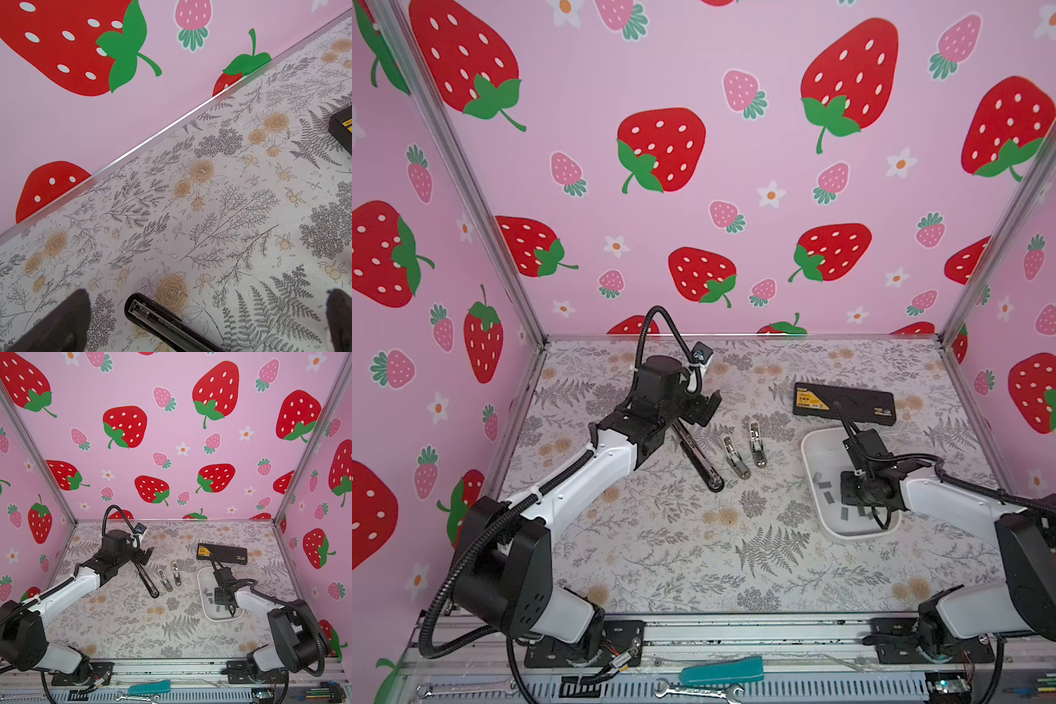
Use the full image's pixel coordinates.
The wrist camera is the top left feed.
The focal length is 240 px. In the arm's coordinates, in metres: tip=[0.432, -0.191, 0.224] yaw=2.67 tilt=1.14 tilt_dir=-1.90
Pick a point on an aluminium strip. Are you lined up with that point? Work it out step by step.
Aluminium strip: pixel (159, 134)
Spot straight below the gripper: (265, 339)
Offset right in the image ≈ -0.166 m
Offset up in the image ≈ 0.324 m
Image right, in the arm's axes = (cos(yaw), sin(yaw)) = (cos(2.67), sin(2.67)) = (-0.891, 0.454)
Image up, in the arm's axes = (-sin(yaw), cos(yaw)) = (-0.454, -0.891)
Move = offset right × image right + offset up × image up = -0.166 × (-0.891, 0.454) + 0.324 × (-0.454, -0.891) = (0.001, -0.364) m
Goal = tip + move = (0.432, -0.191) + (0.001, -0.364) = (0.433, -0.555) m
Distance to move = √(0.001² + (-0.364)²) = 0.364 m
Lined up (within 0.02 m)? 0.364 ≥ 0.02, so no
